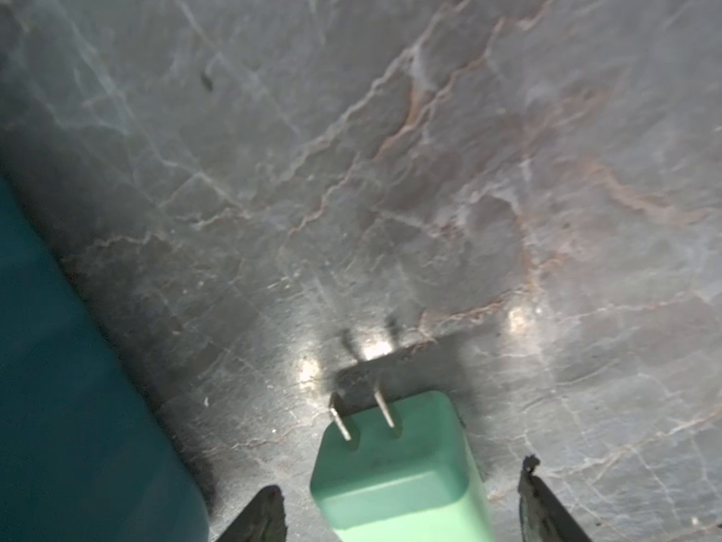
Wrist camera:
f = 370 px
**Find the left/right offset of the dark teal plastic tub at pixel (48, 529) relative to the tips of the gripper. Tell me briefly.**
Around 73mm left.

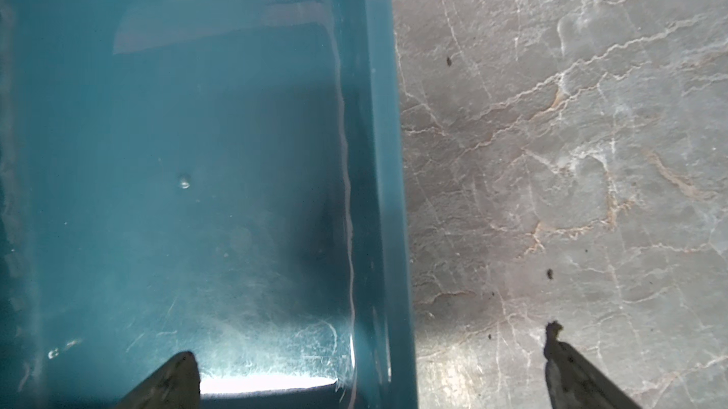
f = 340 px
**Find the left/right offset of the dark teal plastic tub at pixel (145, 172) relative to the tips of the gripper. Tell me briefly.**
Around 93mm left.

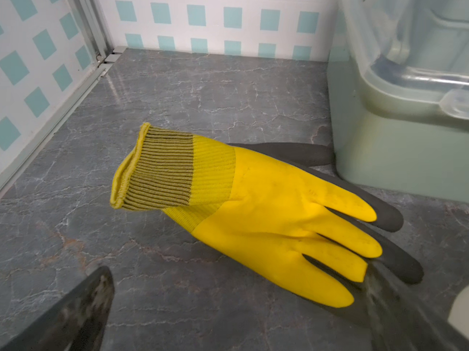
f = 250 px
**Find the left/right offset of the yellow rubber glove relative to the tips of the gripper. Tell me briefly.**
Around 9mm right.

